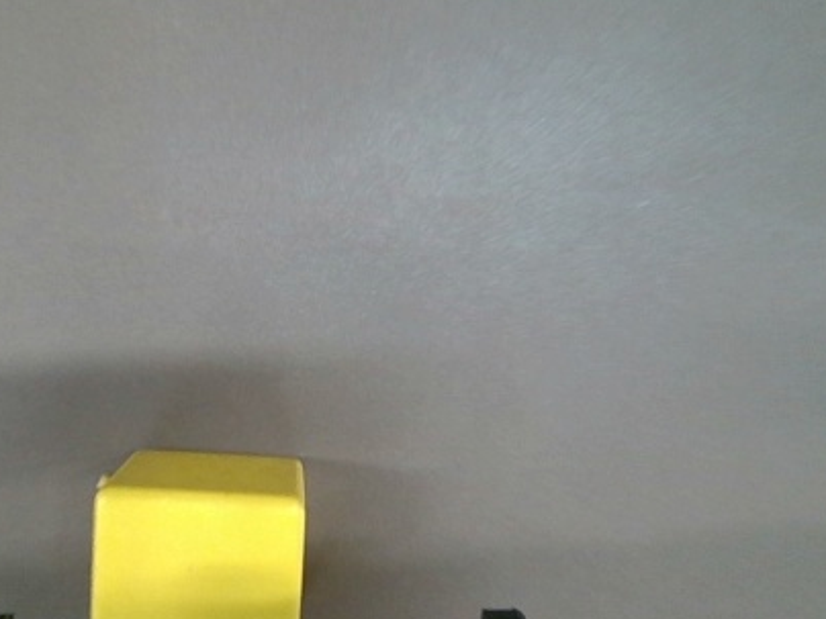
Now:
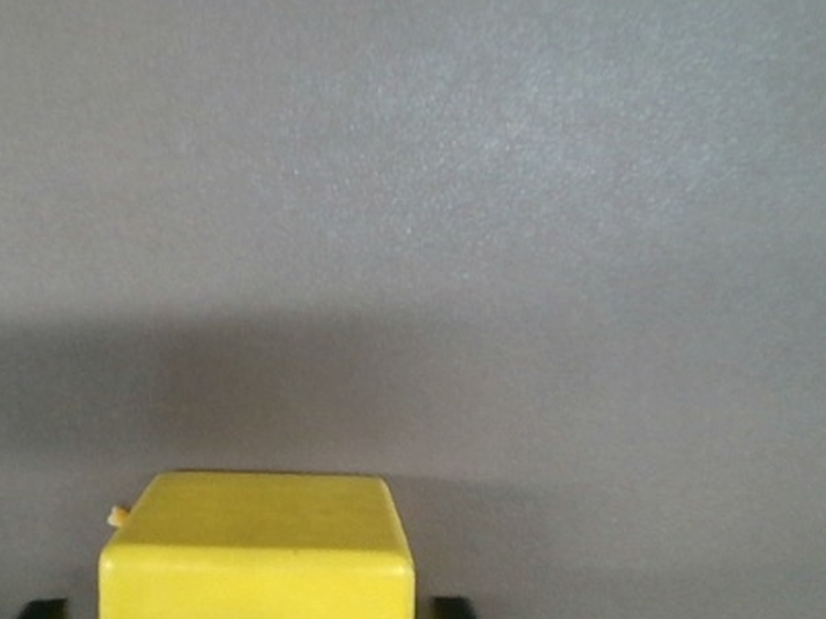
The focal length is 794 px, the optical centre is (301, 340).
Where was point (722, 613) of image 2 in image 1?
[548, 570]
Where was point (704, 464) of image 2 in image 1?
[535, 458]
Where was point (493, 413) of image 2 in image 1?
[383, 416]
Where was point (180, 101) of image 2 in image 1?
[163, 182]
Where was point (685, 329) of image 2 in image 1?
[522, 359]
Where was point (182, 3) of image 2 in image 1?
[167, 113]
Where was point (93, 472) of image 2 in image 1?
[87, 452]
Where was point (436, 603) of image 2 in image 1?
on the gripper
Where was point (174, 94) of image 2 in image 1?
[159, 178]
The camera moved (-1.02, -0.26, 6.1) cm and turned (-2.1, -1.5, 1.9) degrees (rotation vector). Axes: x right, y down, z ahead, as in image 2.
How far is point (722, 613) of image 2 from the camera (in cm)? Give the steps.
Match in image 1: (548, 570)
Lens distortion: small
Without the rotation = (548, 570) rotated by (2.1, 1.5, -1.9) degrees = (575, 532)
Disparity in x = 575 - 722 = -147 px
Pixels from centre = 575 - 301 = 274 px
Depth = (focal length × move right - pixels from centre × move ahead) / disparity = (794 × (-1.02) - 274 × 6.1) / (-147) = (-809.88 - 1671.4) / (-147) = -2481.28 / (-147) = 16.9 cm
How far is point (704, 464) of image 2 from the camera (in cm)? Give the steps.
Match in image 1: (535, 458)
Lens distortion: small
Without the rotation = (535, 458) rotated by (2.1, 1.5, -1.9) degrees = (560, 421)
Disparity in x = 560 - 704 = -144 px
Pixels from centre = 560 - 301 = 259 px
Depth = (focal length × move right - pixels from centre × move ahead) / disparity = (794 × (-1.02) - 259 × 6.1) / (-144) = (-809.88 - 1579.9) / (-144) = -2389.78 / (-144) = 16.6 cm
